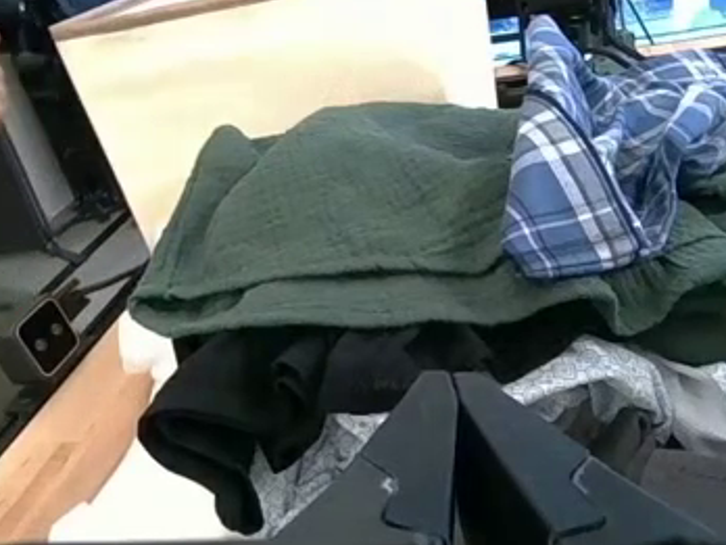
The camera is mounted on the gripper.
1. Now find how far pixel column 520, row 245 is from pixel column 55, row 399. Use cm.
36 cm.
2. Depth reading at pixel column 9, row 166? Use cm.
307 cm.
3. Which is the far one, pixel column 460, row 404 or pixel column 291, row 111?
Pixel column 291, row 111.
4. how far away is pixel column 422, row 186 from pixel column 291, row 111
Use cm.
24 cm.
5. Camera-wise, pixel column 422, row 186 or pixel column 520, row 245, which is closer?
Pixel column 520, row 245.
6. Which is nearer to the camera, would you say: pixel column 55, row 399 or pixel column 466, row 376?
Pixel column 466, row 376.
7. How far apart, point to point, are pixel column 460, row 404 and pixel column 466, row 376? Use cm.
1 cm.
